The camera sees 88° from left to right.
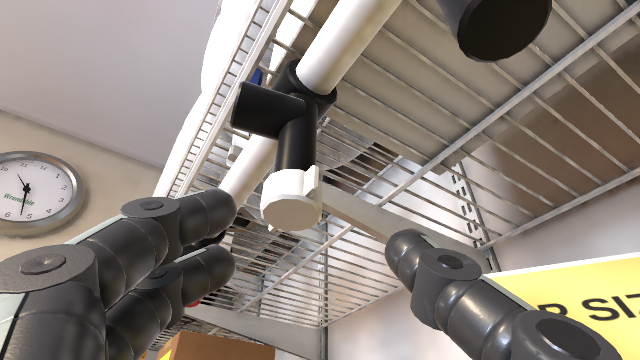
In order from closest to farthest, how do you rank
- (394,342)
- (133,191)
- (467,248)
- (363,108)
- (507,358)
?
1. (507,358)
2. (363,108)
3. (467,248)
4. (394,342)
5. (133,191)

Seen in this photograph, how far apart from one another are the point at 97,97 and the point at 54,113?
219mm

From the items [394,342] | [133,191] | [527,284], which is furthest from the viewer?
[133,191]

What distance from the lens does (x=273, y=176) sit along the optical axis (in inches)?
6.25

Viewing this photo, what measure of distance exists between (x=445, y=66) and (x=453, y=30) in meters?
0.20

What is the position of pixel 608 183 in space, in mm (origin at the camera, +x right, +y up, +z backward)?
(312, -4, -362)

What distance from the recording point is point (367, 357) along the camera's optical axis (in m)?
0.60

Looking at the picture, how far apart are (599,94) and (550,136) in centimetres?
7.1

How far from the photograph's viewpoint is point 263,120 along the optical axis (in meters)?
0.19

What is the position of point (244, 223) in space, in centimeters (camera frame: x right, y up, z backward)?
(-10.2, -5.9, -45.5)

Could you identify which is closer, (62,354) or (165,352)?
(62,354)

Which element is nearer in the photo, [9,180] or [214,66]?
[214,66]

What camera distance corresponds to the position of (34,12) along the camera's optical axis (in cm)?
100.8

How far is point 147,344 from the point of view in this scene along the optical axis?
0.09 m

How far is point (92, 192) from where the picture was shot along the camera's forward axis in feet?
4.27

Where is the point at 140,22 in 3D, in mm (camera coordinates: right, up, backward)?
(-550, 482, -1026)

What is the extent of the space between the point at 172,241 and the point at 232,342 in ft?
1.91

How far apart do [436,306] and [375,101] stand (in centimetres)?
22.0

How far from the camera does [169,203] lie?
0.335 feet

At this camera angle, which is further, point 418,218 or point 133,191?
point 133,191

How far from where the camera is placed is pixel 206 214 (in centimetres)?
10.8

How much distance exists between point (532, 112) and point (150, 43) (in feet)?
3.58

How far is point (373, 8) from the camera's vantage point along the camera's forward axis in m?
0.17
